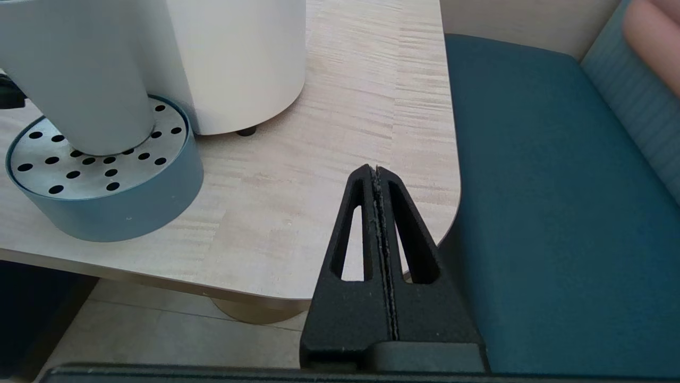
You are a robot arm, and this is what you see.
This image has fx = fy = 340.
Depth to the cup @ (79, 79), please. I need it in m. Answer in a sentence.
=> The camera is 0.203 m from the cup @ (79, 79).
What's the depth to the surface at (594, 240)? I need it in m. Answer in a sentence.
=> The camera is 0.559 m from the surface at (594, 240).
Could you figure out which of the surface at (108, 159) and the surface at (580, 141) is farther away? Answer in a sentence.
=> I think the surface at (580, 141).
Depth estimate for the surface at (540, 175), please. I need it in m. Answer in a sentence.
=> The depth is 0.653 m.
Depth estimate for the surface at (583, 30), please. I need it in m. Answer in a sentence.
=> It's 1.003 m away.
Tell me if the surface at (279, 245) is beyond 0.55 m from the camera.
=> No
Let me know the depth of the surface at (25, 276). I need it in m. Tell me briefly.
=> About 0.825 m from the camera.
From the surface at (580, 141), how far is the cup @ (79, 79)? I need it in m. Tell me briefly.
=> Roughly 0.851 m.
